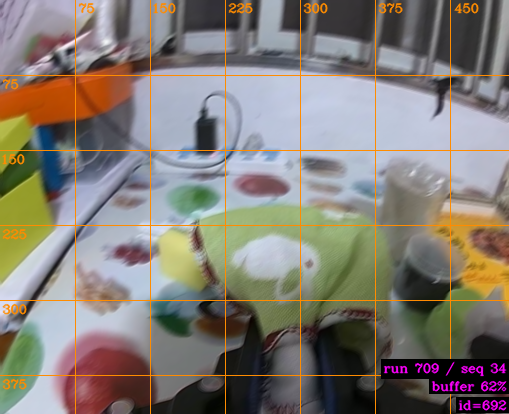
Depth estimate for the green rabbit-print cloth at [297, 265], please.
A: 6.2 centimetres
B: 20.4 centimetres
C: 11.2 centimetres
C
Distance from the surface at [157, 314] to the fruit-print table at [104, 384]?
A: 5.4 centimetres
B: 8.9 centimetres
B
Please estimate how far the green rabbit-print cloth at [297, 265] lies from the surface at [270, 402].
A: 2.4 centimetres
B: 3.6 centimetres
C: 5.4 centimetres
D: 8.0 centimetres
C
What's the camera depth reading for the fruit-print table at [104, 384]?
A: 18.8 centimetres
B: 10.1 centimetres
A
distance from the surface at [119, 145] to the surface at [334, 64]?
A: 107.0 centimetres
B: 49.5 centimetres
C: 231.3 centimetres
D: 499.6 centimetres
B
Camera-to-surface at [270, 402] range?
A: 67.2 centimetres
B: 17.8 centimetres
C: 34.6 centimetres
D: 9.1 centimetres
D
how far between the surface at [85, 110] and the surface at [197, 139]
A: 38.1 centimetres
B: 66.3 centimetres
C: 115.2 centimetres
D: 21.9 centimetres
D
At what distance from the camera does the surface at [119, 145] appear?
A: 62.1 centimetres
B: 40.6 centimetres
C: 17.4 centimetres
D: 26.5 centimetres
A
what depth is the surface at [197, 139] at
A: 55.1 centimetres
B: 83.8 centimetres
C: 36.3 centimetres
A
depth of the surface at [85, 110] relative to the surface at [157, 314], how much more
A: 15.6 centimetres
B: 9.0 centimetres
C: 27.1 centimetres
A
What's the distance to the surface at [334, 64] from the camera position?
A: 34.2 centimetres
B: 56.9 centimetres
B
